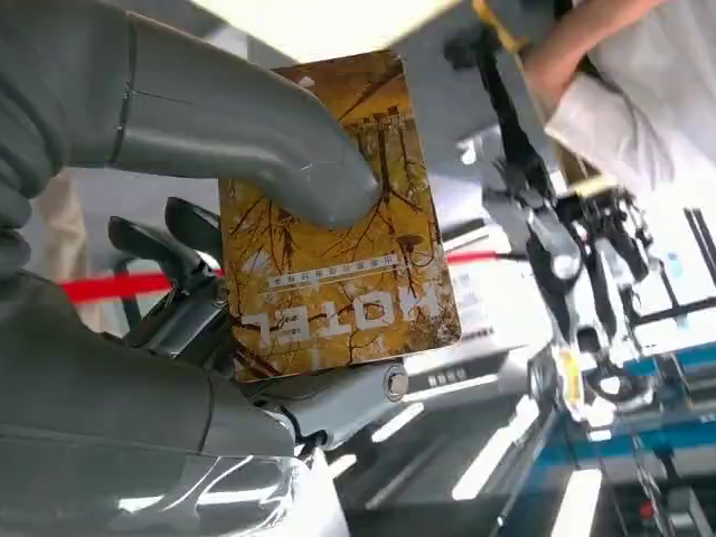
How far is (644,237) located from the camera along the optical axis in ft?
12.864

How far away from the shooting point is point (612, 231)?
3.907 meters

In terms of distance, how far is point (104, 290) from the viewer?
3.218ft

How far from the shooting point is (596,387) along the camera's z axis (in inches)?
78.28

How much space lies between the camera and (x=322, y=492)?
3625 millimetres

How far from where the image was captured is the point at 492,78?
2056mm
